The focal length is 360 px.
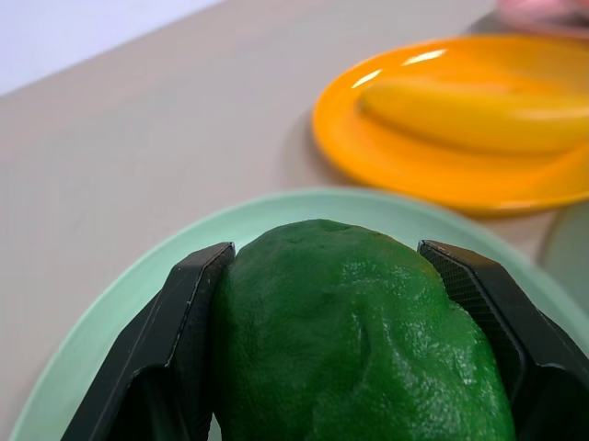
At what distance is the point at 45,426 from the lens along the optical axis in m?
0.126

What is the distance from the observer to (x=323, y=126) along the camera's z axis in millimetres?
237

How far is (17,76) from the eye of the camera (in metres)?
0.442

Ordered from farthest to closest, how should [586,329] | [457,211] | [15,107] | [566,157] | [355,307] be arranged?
[15,107], [566,157], [457,211], [586,329], [355,307]

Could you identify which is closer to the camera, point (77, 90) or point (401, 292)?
point (401, 292)

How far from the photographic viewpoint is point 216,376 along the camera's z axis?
2.71 inches

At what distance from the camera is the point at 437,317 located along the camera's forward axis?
64 millimetres

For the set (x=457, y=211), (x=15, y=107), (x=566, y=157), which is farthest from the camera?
(x=15, y=107)

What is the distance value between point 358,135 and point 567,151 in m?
0.118

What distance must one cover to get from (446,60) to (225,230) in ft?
0.739

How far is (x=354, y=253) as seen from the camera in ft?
0.239

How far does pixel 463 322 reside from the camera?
0.213 feet

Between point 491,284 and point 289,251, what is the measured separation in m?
0.041

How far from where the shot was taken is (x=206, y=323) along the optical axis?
0.074 meters

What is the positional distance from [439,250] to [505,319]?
0.093 feet

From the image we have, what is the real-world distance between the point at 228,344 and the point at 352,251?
0.099 feet

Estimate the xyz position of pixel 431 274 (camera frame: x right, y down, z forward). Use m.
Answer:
(0.027, 0.011, 0.073)

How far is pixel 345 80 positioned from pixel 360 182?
0.355 ft

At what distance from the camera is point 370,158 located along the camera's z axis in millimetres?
221

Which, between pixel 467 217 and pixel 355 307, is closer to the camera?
pixel 355 307

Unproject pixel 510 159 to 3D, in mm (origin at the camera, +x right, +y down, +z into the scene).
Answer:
(123, -35, 204)

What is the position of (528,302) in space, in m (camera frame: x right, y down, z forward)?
(0.044, 0.015, 0.067)

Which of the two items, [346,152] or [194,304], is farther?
[346,152]
